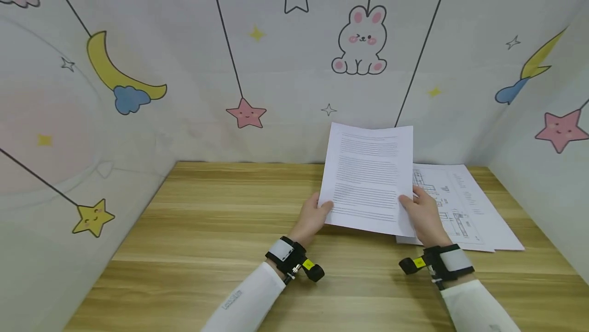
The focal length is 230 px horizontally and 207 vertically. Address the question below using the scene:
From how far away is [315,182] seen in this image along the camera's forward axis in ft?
2.183

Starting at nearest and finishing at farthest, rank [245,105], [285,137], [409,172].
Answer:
[409,172], [245,105], [285,137]

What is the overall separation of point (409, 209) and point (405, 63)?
1.127ft

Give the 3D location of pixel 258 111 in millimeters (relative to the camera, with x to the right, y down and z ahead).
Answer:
(-104, -157, 590)

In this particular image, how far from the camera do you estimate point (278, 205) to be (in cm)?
59.7

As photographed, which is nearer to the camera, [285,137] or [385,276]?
[385,276]

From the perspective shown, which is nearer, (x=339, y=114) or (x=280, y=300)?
(x=280, y=300)

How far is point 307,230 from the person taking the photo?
44.4 centimetres

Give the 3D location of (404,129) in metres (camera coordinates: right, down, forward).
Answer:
(0.265, -0.101, 0.562)

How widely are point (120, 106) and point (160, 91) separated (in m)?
0.100

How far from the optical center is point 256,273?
1.272ft

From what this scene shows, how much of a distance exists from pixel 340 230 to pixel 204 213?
1.143 ft

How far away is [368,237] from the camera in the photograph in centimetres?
53.1

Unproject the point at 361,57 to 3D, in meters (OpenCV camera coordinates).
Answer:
(0.136, -0.260, 0.487)

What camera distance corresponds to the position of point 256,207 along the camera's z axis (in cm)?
59.4

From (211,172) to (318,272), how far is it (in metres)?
0.465

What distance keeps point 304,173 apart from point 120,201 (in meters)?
0.477

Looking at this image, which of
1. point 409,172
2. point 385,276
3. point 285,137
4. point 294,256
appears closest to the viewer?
point 294,256

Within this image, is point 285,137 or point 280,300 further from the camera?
point 285,137

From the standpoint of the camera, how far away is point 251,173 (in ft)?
2.285

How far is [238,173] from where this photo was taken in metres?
0.702

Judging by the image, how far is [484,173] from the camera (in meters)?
0.700

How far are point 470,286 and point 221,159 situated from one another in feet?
2.285
